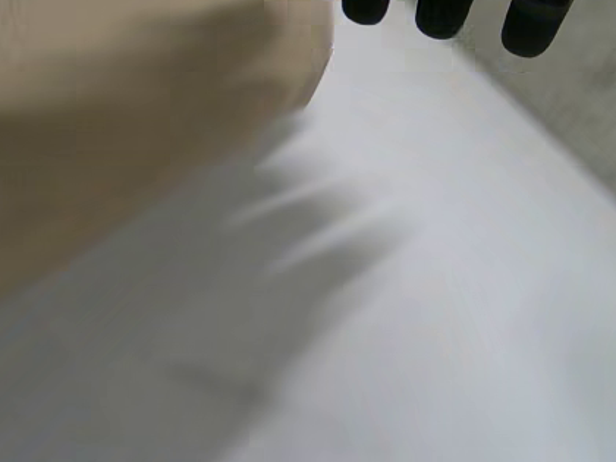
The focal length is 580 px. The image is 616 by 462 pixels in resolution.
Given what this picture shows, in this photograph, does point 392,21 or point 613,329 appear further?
point 392,21

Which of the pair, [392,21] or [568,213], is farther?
[392,21]

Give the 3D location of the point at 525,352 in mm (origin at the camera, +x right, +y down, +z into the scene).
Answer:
(99, 56, 272)

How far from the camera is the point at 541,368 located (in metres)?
0.272

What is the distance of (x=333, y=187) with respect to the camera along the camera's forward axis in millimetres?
269

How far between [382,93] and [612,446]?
0.774 ft

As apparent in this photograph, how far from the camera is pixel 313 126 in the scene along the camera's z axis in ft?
0.971

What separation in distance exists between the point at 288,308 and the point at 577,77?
0.473m

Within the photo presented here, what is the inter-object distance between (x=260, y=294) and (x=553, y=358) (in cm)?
16.4

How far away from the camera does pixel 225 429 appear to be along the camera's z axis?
15.6 centimetres

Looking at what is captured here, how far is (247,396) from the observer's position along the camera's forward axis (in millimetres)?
167

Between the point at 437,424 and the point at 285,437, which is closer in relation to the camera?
the point at 285,437

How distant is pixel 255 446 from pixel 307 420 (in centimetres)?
2.2

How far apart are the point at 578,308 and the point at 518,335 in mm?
81

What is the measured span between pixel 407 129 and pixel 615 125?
0.291 metres

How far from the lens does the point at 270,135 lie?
266 mm

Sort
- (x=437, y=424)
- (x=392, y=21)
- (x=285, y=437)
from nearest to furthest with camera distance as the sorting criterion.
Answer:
(x=285, y=437) → (x=437, y=424) → (x=392, y=21)

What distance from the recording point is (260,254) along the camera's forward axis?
21.0 cm

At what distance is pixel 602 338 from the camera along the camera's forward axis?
33.2 cm

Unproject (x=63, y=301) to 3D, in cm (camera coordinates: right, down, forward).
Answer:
(-6.6, 1.9, 15.2)

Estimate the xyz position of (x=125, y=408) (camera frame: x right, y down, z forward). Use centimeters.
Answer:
(-4.6, 4.5, 14.3)

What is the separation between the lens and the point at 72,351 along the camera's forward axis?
0.144m

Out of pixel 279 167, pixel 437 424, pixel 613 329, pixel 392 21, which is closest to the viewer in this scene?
pixel 437 424
